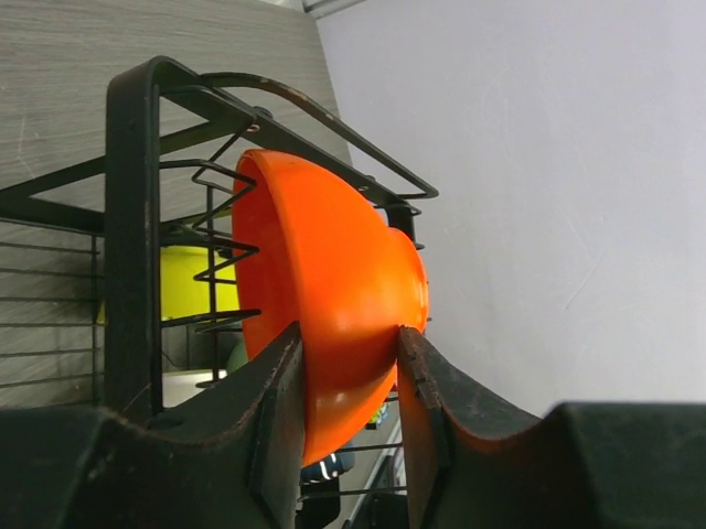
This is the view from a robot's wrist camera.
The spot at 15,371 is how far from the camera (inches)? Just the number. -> 12.1
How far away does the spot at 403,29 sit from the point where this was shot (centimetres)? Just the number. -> 76.3
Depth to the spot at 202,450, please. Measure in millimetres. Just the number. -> 46
